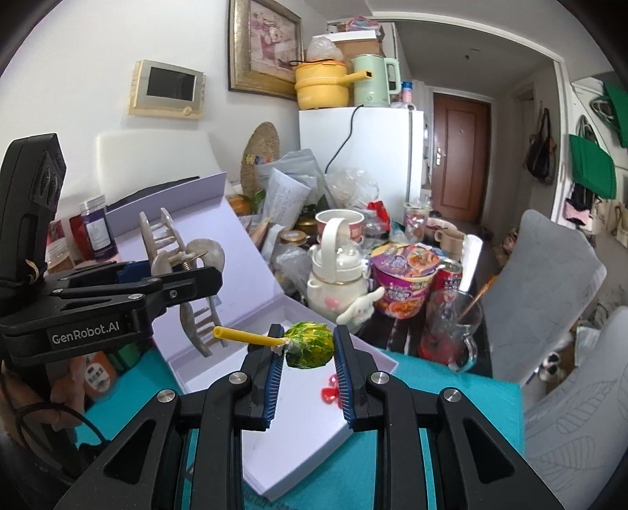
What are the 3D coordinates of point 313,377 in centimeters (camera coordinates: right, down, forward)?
(0.6, 15.5, 31.8)

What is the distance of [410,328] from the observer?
410mm

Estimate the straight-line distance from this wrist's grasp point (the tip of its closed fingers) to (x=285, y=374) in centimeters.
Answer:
22.9

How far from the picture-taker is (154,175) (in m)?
0.464

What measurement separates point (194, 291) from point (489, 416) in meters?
0.368

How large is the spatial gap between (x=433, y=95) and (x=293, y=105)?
299.7cm

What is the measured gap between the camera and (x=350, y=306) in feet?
1.115

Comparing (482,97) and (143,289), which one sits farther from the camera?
(482,97)

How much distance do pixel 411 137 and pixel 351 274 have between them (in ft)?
2.320

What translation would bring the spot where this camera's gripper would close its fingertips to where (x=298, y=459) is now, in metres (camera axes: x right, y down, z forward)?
(-0.013, 0.184, 0.083)

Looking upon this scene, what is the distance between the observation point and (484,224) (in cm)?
286.3

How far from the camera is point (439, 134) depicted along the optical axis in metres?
2.760

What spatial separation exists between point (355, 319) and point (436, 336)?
123 mm

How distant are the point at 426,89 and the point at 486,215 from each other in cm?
202.1

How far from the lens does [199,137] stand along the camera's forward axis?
563 mm

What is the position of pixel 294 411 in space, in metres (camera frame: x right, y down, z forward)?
(-0.018, 0.185, 0.271)

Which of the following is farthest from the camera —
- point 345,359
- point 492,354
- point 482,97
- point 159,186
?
point 482,97

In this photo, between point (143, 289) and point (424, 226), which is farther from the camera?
point (424, 226)

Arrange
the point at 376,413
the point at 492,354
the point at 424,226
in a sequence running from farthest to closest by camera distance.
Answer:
the point at 424,226
the point at 492,354
the point at 376,413

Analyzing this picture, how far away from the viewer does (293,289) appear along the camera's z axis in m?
0.426

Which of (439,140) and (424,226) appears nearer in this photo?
(424,226)

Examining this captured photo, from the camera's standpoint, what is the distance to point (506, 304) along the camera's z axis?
0.543 meters

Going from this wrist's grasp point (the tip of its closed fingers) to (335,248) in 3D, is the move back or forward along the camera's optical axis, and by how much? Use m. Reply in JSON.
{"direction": "forward", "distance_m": 0.187}

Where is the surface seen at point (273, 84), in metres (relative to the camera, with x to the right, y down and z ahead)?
(-0.134, -0.692, 0.718)

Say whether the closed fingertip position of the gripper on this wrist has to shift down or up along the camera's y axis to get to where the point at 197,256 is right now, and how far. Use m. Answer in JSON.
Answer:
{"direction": "up", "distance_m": 0.044}

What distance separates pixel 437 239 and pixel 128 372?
2.761 ft

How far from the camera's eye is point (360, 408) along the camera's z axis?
68mm
